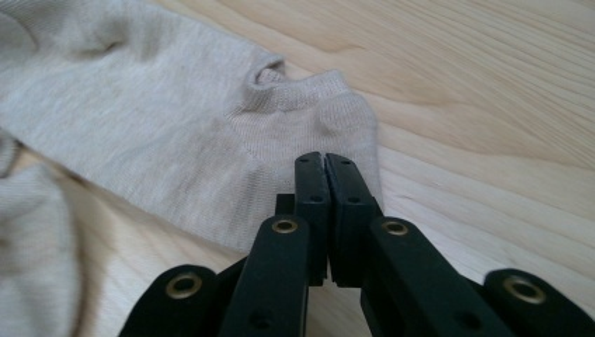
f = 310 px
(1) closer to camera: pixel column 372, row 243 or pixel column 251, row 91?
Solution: Pixel column 372, row 243, it seems.
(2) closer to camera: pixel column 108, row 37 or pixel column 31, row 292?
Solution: Pixel column 31, row 292, it seems.
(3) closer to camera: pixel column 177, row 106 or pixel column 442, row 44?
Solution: Pixel column 177, row 106, it seems.
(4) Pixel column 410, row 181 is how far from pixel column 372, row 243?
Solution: Estimated: 0.057 m.
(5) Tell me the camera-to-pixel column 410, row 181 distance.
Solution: It's about 0.117 m away.
